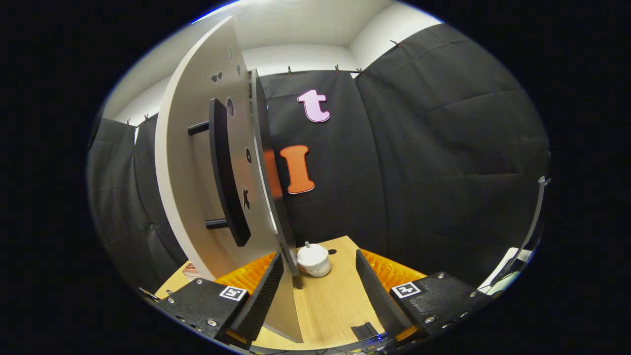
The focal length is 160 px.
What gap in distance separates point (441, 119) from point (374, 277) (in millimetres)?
751

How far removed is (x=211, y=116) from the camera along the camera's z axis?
3.45 inches

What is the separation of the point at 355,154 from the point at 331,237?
0.567 m

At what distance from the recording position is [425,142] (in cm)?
60.6

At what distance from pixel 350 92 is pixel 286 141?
0.568 metres

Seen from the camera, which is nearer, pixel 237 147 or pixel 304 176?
pixel 237 147

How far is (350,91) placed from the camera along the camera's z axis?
87.3cm

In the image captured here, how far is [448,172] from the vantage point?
1.697ft

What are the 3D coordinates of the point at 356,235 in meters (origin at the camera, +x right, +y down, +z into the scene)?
(0.240, 0.380, 0.899)

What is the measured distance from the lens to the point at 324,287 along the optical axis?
464 millimetres

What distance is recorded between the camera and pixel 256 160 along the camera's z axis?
399 mm

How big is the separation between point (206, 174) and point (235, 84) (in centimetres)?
25.3

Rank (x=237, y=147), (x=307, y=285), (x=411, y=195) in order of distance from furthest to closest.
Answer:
(x=411, y=195) → (x=307, y=285) → (x=237, y=147)

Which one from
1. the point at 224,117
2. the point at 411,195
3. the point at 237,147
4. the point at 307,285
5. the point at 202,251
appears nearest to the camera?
the point at 202,251

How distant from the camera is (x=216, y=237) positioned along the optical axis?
0.360 ft

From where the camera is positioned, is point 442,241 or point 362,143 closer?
point 442,241

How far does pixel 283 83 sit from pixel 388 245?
140.6 centimetres

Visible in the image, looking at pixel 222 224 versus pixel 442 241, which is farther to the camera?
pixel 442 241

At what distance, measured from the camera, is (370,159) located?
89.2cm

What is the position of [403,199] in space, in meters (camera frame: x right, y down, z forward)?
(0.492, 0.119, 0.795)

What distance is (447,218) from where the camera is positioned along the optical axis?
1.764ft

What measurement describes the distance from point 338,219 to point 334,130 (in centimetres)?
58.1

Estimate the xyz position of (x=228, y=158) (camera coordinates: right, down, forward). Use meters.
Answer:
(-0.076, -0.023, 0.120)
